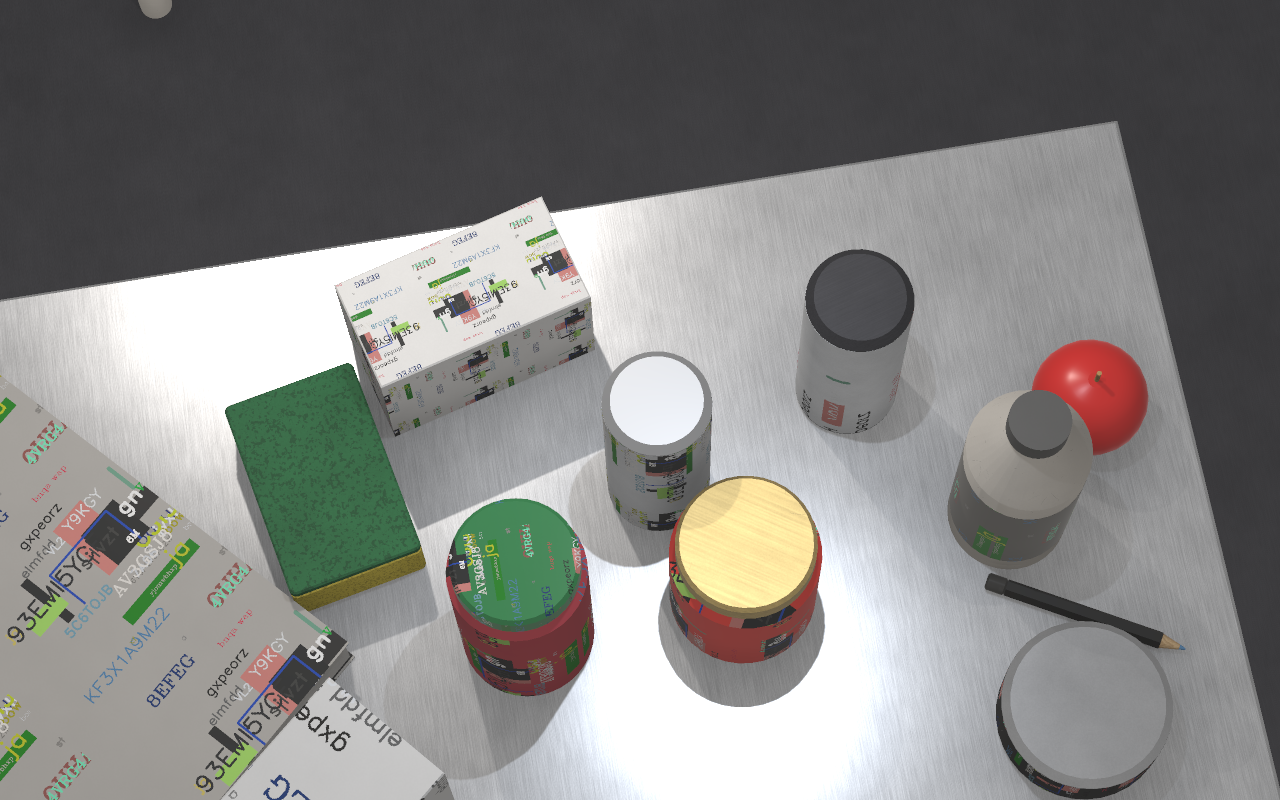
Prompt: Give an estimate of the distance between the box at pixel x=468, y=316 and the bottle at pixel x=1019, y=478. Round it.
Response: 0.3 metres.

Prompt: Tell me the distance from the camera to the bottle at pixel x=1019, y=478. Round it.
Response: 1.4 metres.

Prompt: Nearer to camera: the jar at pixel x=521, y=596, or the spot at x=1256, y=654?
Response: The jar at pixel x=521, y=596.

